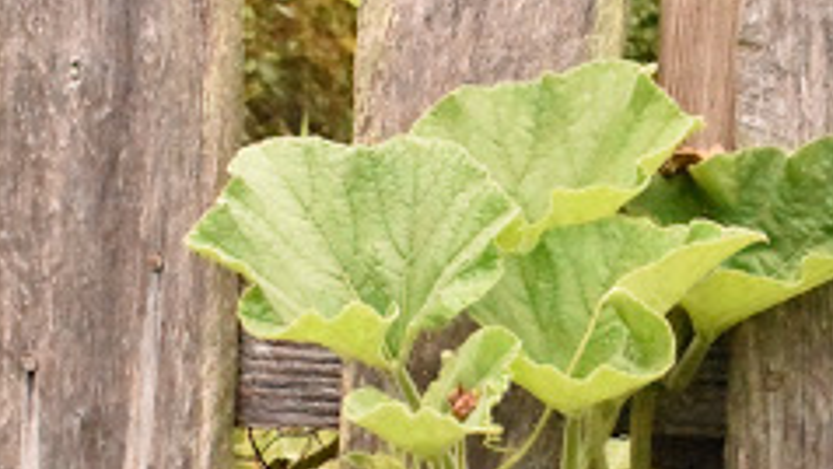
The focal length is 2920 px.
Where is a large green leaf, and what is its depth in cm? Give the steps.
Position in the image: (355, 239)
Opposite edges: (187, 239), (495, 239)
Apparent span = 495 - 187 = 308 px
True span ≈ 12.9 cm
Distance from the camera = focal length * true span / apparent span = 2920 * 12.9 / 308 = 122.3 cm
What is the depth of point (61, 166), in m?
1.391
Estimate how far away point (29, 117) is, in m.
1.396
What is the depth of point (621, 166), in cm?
126.0
